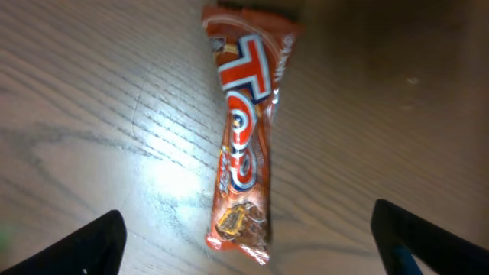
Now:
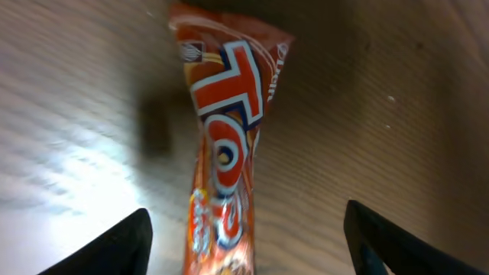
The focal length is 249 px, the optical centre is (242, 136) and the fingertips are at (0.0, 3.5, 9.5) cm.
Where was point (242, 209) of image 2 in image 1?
[257, 164]
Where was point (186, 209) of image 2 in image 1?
[217, 160]
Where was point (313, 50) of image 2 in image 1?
[328, 35]
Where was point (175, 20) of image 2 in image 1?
[207, 19]
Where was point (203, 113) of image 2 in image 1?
[225, 89]
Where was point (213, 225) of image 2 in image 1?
[230, 172]
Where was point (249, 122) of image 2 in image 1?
[257, 98]
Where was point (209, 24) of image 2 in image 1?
[231, 21]
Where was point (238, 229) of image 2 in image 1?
[250, 178]
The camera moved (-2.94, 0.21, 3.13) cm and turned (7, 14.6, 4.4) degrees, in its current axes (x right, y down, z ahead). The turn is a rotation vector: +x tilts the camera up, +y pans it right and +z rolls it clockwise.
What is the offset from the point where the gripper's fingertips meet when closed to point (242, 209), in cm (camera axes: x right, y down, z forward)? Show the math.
Same point in image 1: (257, 164)
Lens distortion: small
Without the rotation = (257, 164) rotated by (-7, -14.6, -4.4) degrees = (196, 197)
Disparity in x = 196 - 242 = -46 px
Pixels from centre = 196 - 242 = -46 px
Depth = (focal length * move right - pixels from centre * move ahead) / disparity = (249 * (-2.94) - (-46) * 3.13) / (-46) = (-732.06 - (-143.98)) / (-46) = -588.08 / (-46) = 12.8 cm
Right of the camera = (x - centre x) * depth / focal length = (242 - 242) * 12.8 / 249 = 0.0 cm
Down from the camera = (y - centre y) * depth / focal length = (209 - 136) * 12.8 / 249 = 3.8 cm
From the fingertips = (right, down, depth) - fingertips = (0.0, 3.8, 12.8) - (0.0, 3.5, 9.5) = (0.0, 0.3, 3.3) cm
Between the fingers? no
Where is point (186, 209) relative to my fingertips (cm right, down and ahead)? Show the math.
Same point in image 1: (217, 160)
Lens distortion: small
Without the rotation = (217, 160) rotated by (-7, -14.6, -4.4) degrees = (152, 198)
Disparity in x = 152 - 186 = -34 px
Pixels from centre = 152 - 242 = -90 px
Depth = (focal length * move right - pixels from centre * move ahead) / disparity = (249 * (-2.94) - (-90) * 3.13) / (-34) = (-732.06 - (-281.7)) / (-34) = -450.36 / (-34) = 13.2 cm
Right of the camera = (x - centre x) * depth / focal length = (186 - 242) * 13.2 / 249 = -3.0 cm
Down from the camera = (y - centre y) * depth / focal length = (209 - 136) * 13.2 / 249 = 3.9 cm
From the fingertips = (right, down, depth) - fingertips = (-3.0, 3.9, 13.2) - (0.0, 3.5, 9.5) = (-3.0, 0.4, 3.7) cm
Between the fingers? no
